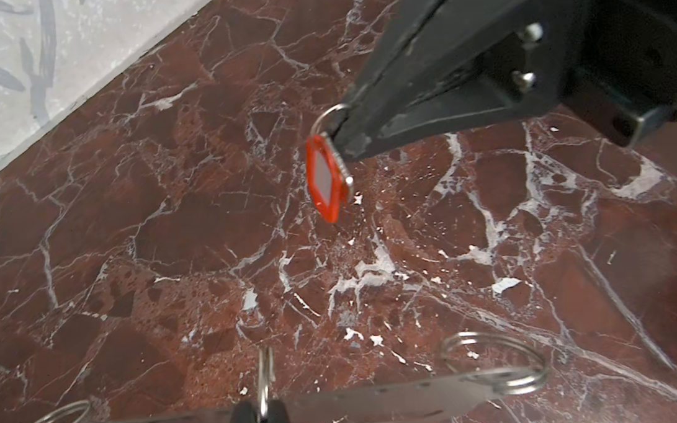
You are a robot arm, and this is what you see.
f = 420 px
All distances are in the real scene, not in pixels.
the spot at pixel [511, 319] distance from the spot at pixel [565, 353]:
5 centimetres.
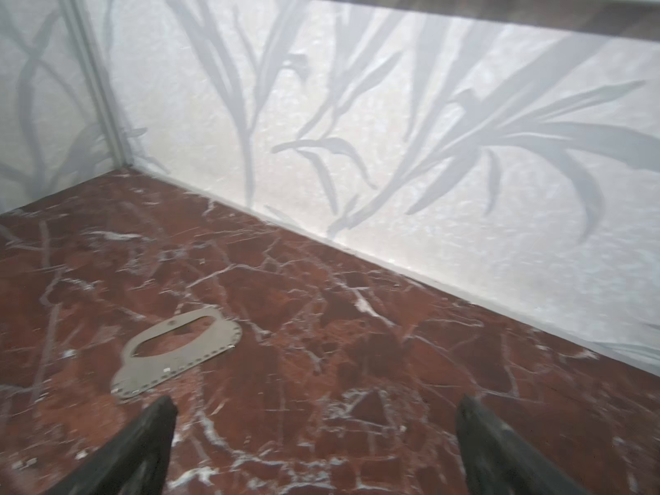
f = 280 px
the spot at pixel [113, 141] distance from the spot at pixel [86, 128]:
6 centimetres.
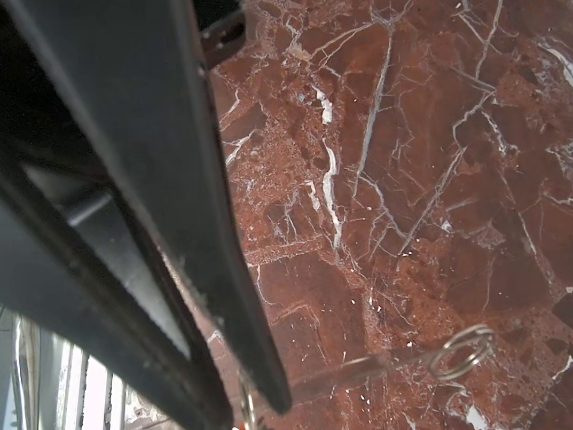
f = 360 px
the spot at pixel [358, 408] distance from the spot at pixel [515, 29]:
45 centimetres.
